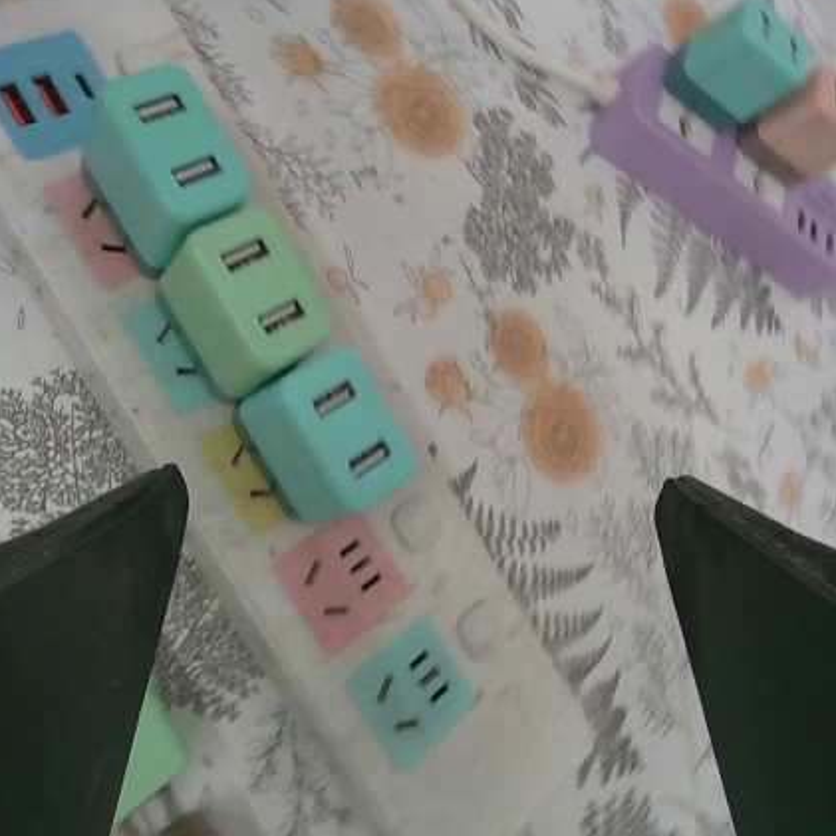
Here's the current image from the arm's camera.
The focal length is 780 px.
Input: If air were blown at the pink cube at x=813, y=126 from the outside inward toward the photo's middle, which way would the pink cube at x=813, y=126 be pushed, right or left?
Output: left
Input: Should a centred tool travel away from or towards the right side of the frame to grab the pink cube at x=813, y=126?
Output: towards
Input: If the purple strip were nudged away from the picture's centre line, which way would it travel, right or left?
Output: right
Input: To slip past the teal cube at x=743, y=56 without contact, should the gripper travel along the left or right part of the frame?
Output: left
